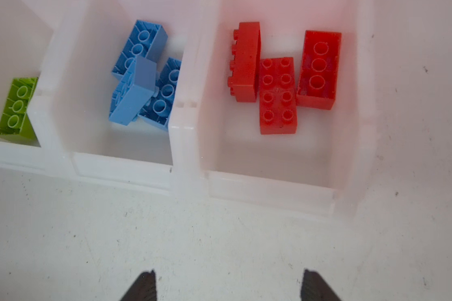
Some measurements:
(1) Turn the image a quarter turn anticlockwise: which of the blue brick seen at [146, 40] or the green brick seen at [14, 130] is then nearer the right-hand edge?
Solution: the green brick
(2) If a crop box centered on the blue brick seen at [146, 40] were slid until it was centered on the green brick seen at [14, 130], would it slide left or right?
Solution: left
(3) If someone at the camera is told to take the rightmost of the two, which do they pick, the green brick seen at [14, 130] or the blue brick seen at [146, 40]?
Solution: the blue brick
